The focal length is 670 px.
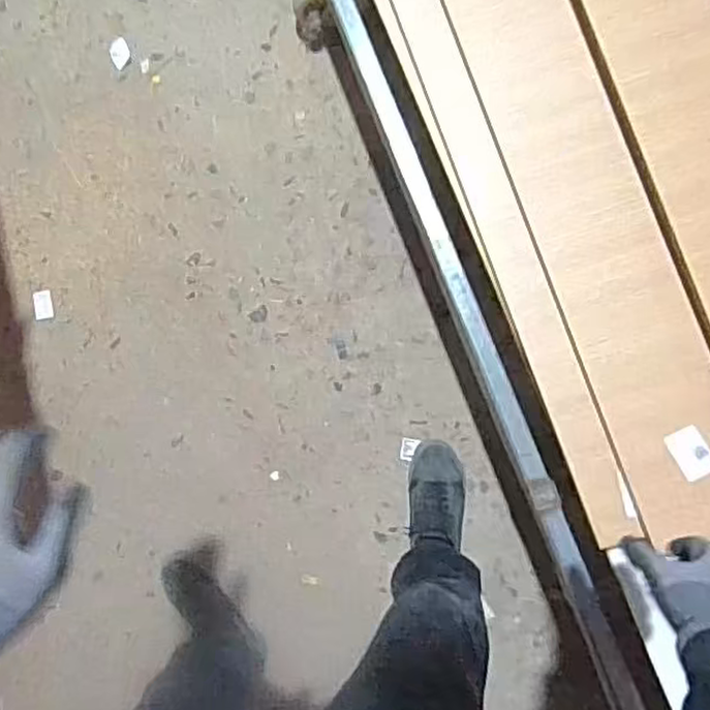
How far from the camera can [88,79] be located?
1.306 metres

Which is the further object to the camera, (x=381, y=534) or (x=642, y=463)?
(x=381, y=534)

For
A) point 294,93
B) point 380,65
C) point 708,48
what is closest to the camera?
point 708,48

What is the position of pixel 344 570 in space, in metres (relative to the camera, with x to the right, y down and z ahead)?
(-0.030, 0.416, 1.357)

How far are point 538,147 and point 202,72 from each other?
73.5 centimetres

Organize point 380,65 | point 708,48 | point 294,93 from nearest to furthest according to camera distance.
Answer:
point 708,48 → point 380,65 → point 294,93

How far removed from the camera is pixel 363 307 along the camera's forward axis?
133.2cm

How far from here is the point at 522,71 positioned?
0.919 m

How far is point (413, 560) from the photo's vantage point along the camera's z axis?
3.927 ft

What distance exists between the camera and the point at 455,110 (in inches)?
37.14

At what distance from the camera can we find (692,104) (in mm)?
897

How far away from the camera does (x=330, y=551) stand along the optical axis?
4.468 ft

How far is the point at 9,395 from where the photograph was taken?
4.506 ft

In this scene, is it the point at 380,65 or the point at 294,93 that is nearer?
the point at 380,65

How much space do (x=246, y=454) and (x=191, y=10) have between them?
91.8 centimetres

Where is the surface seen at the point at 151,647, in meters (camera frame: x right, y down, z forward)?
(-0.422, 0.592, 1.373)

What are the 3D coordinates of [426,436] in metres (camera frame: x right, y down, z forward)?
(0.128, 0.152, 1.340)

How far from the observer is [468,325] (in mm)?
1061

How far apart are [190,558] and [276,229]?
0.699 m

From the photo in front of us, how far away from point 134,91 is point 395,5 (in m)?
0.633

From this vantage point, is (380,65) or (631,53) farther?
(380,65)

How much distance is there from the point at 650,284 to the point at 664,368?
0.109 metres

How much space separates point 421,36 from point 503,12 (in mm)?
112
